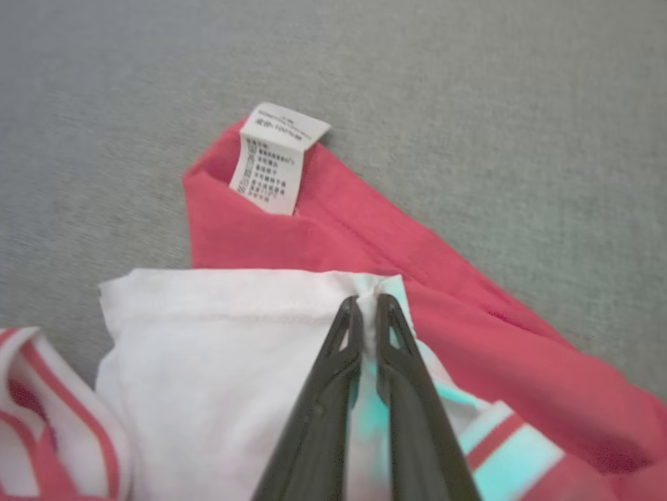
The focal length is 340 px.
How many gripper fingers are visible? Two gripper fingers are visible.
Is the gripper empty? No, it is pinching some fabric.
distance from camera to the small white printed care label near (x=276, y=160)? Approx. 13.4 centimeters
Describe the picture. A dark two-fingered gripper pinches white fabric on a red and white garment with striped trim, lying on a grey surface with a printed tag showing.
